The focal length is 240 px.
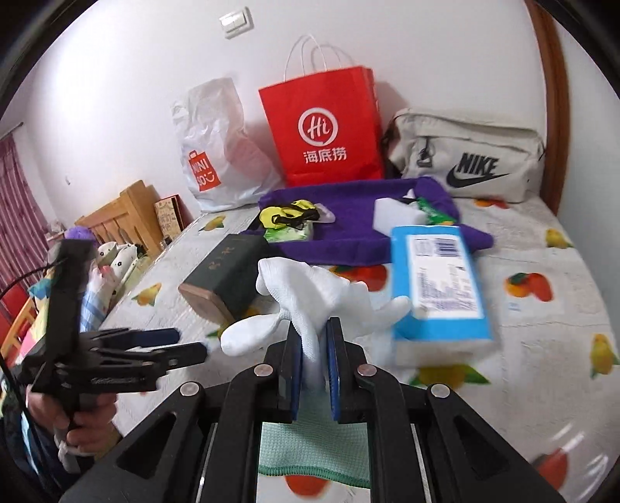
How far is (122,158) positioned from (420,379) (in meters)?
1.325

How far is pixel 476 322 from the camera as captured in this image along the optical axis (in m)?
0.163

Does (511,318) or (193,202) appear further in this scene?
(193,202)

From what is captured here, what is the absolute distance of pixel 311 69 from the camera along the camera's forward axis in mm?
444

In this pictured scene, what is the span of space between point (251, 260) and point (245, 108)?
0.512m

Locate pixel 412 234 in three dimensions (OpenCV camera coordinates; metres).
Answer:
(0.114, -0.034, 0.261)

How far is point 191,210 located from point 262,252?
723 mm

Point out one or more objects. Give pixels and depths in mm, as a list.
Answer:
- white glove (310,290): 128 mm
- purple cloth (348,217): 429 mm
- white packet (395,213): 326 mm
- grey Nike bag (469,159): 357 mm
- yellow pouch (286,213): 401 mm
- blue tissue pack (438,279): 205 mm

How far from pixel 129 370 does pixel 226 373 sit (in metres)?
0.140

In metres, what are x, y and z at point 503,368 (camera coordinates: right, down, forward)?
(0.190, 0.106, 0.166)

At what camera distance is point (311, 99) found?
1.310ft

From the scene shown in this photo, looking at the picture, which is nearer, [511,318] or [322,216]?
[511,318]

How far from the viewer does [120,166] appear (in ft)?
2.658

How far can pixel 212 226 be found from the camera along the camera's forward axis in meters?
0.539

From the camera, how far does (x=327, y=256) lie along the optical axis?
0.329 meters

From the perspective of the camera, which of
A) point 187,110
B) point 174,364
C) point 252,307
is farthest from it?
point 187,110

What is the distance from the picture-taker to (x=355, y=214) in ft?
1.420

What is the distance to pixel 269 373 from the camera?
0.075 metres
